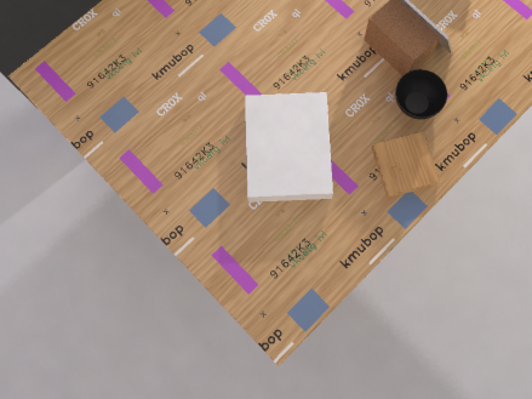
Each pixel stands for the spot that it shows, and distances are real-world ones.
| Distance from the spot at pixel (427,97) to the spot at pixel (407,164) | 14.2 cm |
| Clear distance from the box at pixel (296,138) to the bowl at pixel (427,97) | 12.2 cm |
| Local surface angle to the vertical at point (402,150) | 90° |
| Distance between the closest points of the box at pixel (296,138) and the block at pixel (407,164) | 7.7 cm |
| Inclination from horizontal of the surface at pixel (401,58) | 89° |
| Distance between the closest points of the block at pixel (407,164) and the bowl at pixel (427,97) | 2.1 cm |
